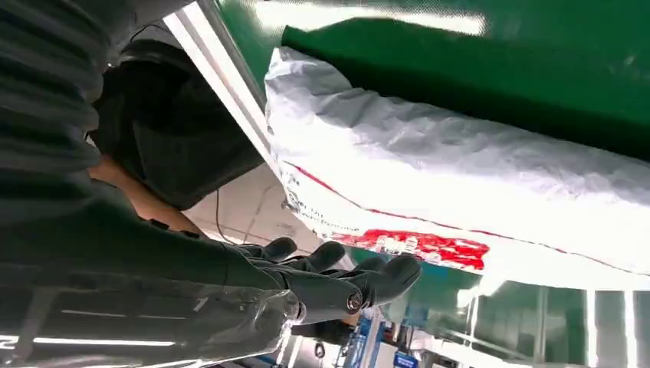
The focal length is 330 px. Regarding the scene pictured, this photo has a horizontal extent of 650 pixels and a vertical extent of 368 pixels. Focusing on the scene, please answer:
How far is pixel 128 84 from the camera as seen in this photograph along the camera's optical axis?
83.4 cm

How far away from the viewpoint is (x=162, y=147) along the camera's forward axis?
0.67 metres

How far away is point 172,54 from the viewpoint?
0.88 meters

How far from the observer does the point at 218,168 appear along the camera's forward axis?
71.0 cm

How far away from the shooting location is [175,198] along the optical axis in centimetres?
69.5

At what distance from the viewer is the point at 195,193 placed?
2.337ft

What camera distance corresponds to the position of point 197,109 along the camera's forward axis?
743 millimetres

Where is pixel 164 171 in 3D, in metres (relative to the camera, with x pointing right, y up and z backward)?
(-0.333, 0.030, -0.682)

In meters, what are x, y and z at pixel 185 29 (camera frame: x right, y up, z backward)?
(-0.104, 0.115, -0.243)

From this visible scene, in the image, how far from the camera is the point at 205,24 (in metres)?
0.23

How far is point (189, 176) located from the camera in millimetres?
696
